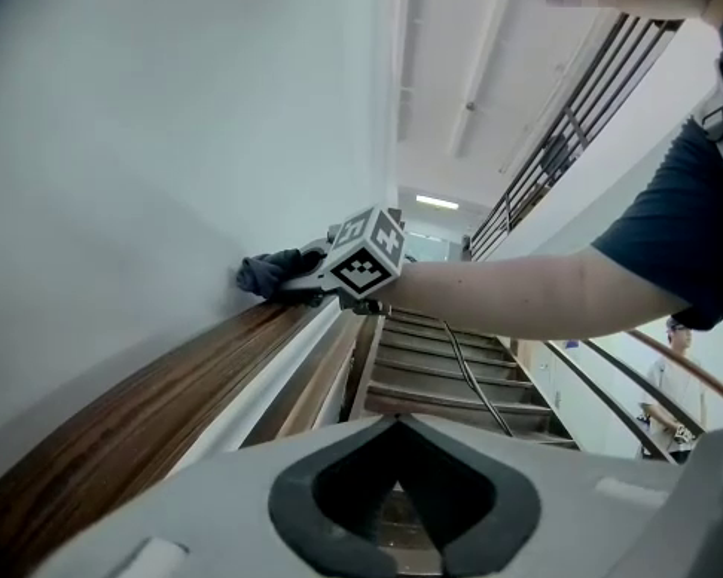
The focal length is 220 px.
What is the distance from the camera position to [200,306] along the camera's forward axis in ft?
0.774

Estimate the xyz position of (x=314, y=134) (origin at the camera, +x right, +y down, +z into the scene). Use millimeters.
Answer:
(-105, -318, 425)

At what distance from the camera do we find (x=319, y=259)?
323 mm

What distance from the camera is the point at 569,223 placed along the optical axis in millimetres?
1164

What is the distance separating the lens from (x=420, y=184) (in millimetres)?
4782

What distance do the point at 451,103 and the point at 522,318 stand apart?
4619mm

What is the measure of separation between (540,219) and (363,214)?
79.46 inches

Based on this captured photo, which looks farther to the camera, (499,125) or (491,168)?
(491,168)

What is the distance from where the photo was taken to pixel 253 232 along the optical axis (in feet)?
1.048

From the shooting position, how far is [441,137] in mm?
3840

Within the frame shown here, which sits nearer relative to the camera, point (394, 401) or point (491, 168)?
point (394, 401)

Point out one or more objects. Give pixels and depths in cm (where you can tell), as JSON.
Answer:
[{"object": "handrail", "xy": [152, 418]}, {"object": "cloth", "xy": [272, 272], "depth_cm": 29.5}]

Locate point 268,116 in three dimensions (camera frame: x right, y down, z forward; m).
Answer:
(-0.140, -0.245, 0.278)

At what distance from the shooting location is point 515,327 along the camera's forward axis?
0.224 metres

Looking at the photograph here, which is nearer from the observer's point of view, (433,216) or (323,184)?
(323,184)

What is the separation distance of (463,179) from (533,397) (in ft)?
15.180

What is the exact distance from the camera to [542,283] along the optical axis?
0.202 meters

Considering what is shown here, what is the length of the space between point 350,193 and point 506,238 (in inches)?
82.41
